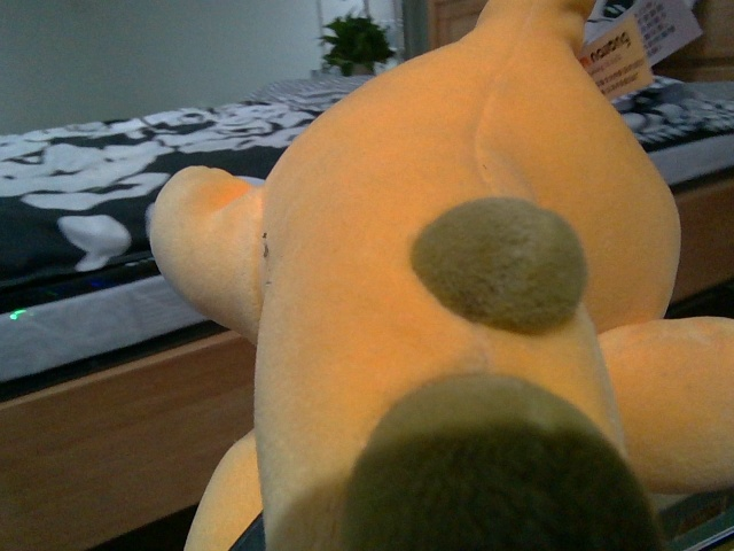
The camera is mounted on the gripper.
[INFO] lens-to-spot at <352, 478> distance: 6.1 centimetres
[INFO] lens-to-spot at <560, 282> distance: 6.3 centimetres
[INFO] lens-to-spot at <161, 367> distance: 37.3 centimetres
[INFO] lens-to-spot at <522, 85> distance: 11.1 centimetres
